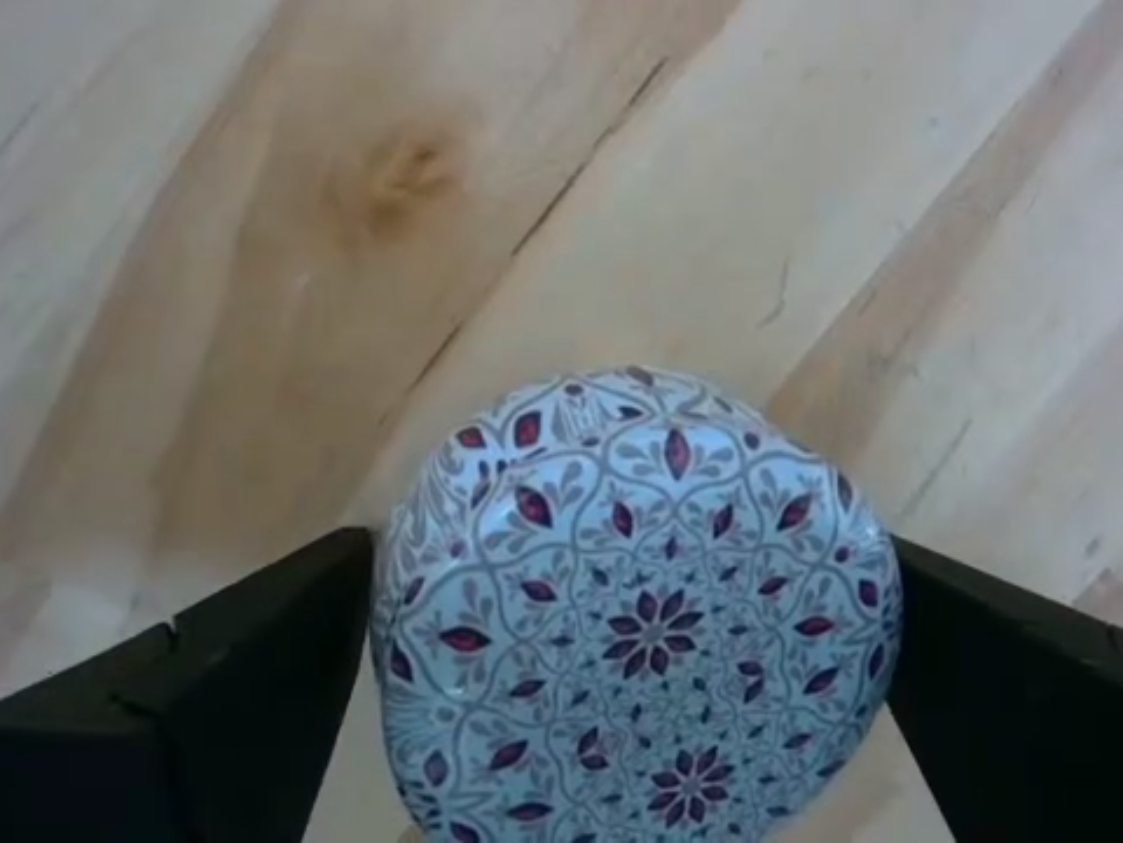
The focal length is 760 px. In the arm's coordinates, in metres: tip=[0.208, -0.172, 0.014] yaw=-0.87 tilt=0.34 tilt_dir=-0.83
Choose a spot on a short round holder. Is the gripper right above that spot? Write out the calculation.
Short round holder: pixel (644, 612)
Where the gripper would land: (614, 561)
Offset right in the image: about -0.008 m (as if seen from straight overhead; perspective puts the point's pixel right of the landing spot)
Offset up in the image: about 0.009 m (as if seen from straight overhead; perspective puts the point's pixel below the landing spot)
Image right, in the arm's axes = (cos(yaw), sin(yaw)) = (cos(-0.87), sin(-0.87)) = (0.645, -0.764)
Image up, in the arm's axes = (-sin(yaw), cos(yaw)) = (0.764, 0.645)
Move = offset right * image right + offset up * image up = -0.008 * (0.645, -0.764) + 0.009 * (0.764, 0.645) = (0.002, 0.012) m
Target = tip + move = (0.208, -0.172) + (0.002, 0.012) = (0.210, -0.160) m
Length of the move = sqrt(0.002^2 + 0.012^2) = 0.012 m
Lined up (within 0.02 m)? 0.012 < 0.02, so yes
